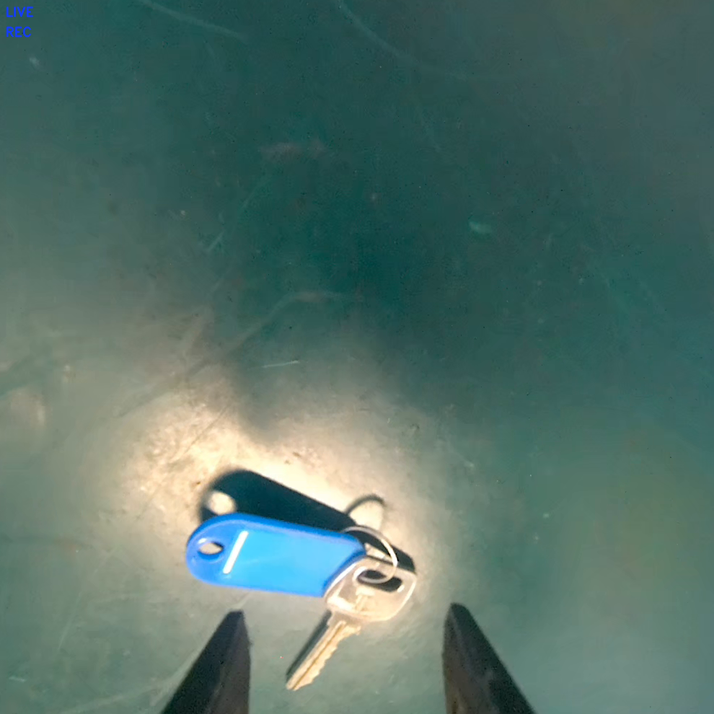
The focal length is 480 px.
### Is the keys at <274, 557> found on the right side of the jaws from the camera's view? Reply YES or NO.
NO

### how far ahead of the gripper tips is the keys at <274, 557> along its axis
~3.1 cm

